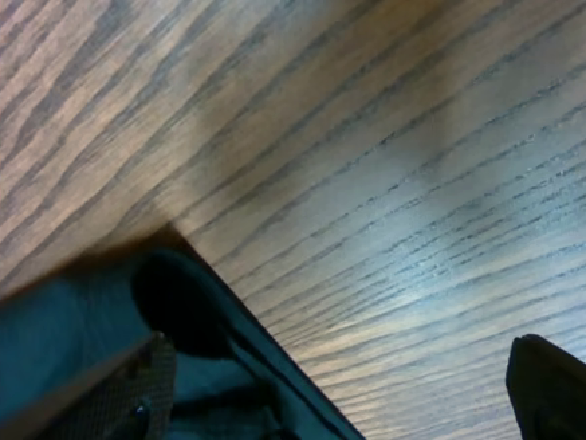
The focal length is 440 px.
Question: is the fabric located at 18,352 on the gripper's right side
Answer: no

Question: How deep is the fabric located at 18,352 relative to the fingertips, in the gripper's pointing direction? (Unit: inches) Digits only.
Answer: 2

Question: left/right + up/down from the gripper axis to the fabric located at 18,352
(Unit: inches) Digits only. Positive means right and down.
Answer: -5, 2

